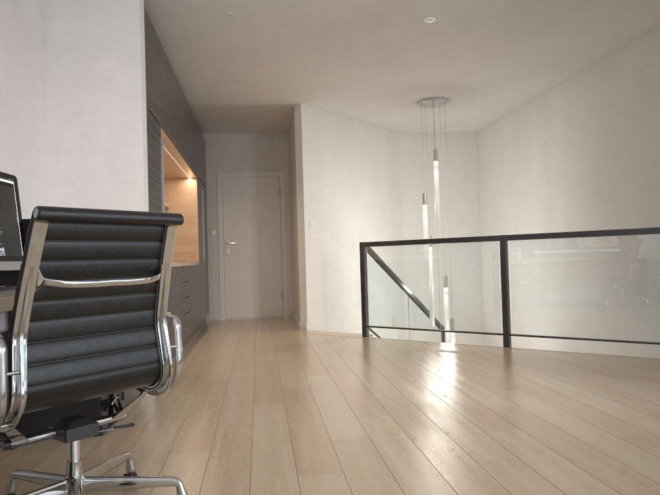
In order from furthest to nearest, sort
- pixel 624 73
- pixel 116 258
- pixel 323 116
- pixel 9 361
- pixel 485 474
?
pixel 323 116 > pixel 624 73 > pixel 485 474 > pixel 116 258 > pixel 9 361

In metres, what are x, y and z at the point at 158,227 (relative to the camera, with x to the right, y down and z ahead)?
(-0.54, -0.06, 1.81)

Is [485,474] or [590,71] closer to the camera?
[485,474]

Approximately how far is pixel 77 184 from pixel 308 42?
235 centimetres

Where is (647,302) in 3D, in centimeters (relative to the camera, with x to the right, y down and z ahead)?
(246, 43, 443)

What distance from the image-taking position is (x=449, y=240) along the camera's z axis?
5.43 m

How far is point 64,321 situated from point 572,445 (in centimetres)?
208

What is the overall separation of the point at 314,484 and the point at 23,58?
9.44 feet

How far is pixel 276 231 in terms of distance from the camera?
328 inches

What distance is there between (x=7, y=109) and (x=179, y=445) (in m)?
2.01

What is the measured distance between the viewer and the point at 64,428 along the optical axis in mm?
1747

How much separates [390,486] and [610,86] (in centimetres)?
481

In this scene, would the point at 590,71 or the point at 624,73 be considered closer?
the point at 624,73

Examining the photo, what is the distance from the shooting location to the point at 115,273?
5.69 ft

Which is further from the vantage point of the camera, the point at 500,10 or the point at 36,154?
the point at 500,10

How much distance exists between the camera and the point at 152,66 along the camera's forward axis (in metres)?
4.13

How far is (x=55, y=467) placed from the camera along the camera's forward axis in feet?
7.79

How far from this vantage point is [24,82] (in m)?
3.32

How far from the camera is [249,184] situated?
327 inches

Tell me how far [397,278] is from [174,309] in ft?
7.29

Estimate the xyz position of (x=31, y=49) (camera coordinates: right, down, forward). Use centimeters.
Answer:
(-179, -119, 343)

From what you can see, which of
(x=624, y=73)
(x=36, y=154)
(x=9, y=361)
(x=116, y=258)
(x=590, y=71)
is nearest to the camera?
(x=9, y=361)

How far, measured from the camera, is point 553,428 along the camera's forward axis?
271 centimetres
